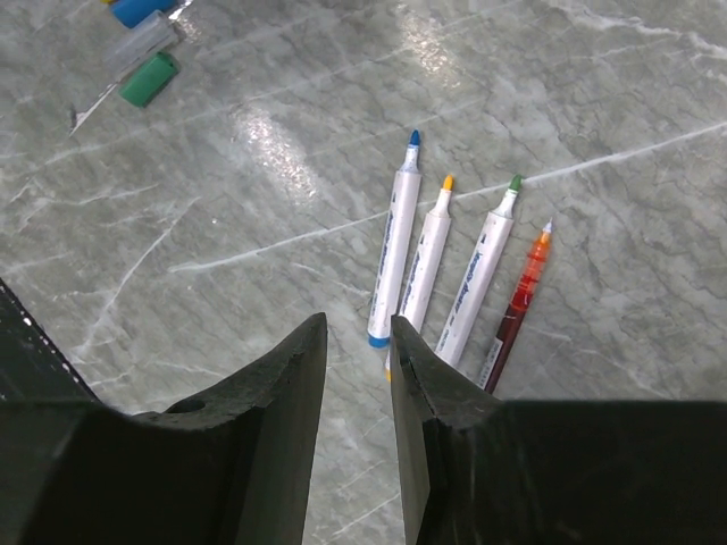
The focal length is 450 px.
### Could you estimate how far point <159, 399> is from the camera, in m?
roughly 0.282 meters

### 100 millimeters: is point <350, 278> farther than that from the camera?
yes

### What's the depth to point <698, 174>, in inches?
roughly 7.9 inches

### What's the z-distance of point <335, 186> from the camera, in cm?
roughly 23.3 centimeters

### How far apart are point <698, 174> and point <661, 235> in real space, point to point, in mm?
roughly 31 millimeters

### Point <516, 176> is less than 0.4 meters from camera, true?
yes

